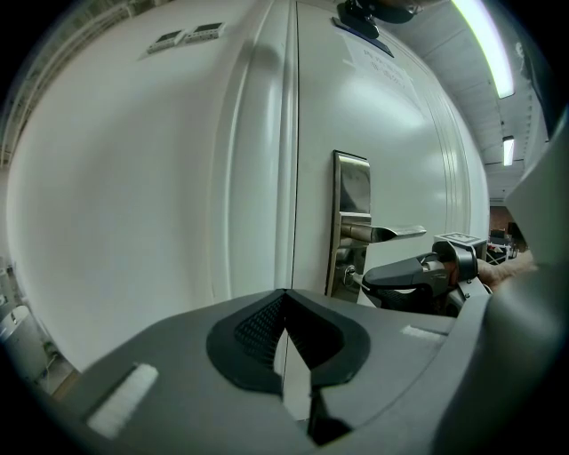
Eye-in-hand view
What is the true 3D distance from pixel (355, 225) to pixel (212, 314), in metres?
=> 0.193
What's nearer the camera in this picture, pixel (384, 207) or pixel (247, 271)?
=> pixel (247, 271)
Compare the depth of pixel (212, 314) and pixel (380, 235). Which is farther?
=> pixel (380, 235)
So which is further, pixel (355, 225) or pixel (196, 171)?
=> pixel (355, 225)
